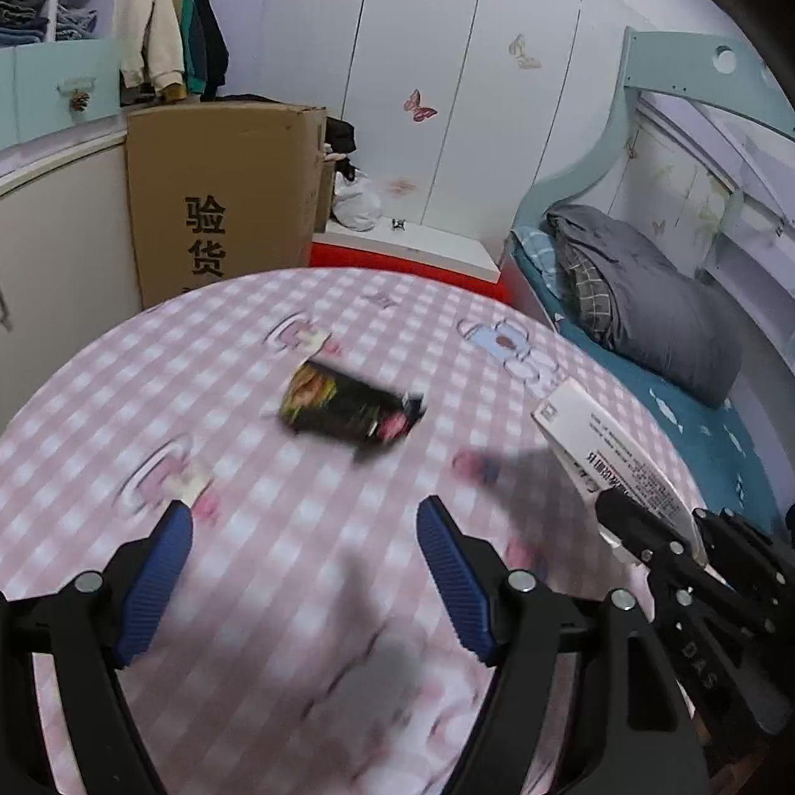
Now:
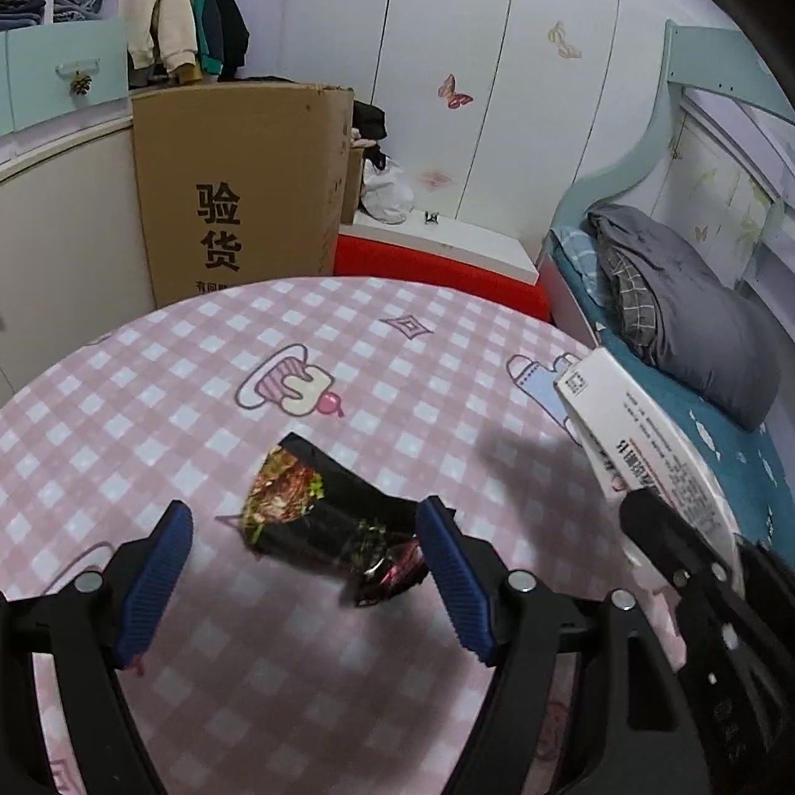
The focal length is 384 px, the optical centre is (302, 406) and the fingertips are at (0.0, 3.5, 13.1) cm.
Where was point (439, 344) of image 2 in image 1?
[405, 311]
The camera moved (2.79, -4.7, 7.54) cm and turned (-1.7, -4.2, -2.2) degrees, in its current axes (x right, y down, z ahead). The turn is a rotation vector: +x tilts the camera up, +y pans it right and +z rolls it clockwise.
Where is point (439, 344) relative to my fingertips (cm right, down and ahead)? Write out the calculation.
Match in image 1: (405, 311)
Lens distortion: small
With the camera's turn undone = (405, 311) rotated by (1.7, 4.2, 2.2) degrees = (441, 301)
Disparity in y = 301 - 344 = -43 px
Pixels from centre = 301 - 406 = -105 px
Depth = (focal length * move down - pixels from centre * move ahead) / disparity = (384 * (-4.7) - (-105) * 7.54) / (-43) = (-1804.8 - (-791.7)) / (-43) = -1013.1 / (-43) = 23.6 cm
Right of the camera ≈ 8.9 cm
Down from the camera ≈ -4.1 cm
Offset = (right, down, depth) - fingertips = (8.9, -4.1, 23.6) - (0.0, 3.5, 13.1) = (8.9, -7.6, 10.5) cm
Between the fingers? no
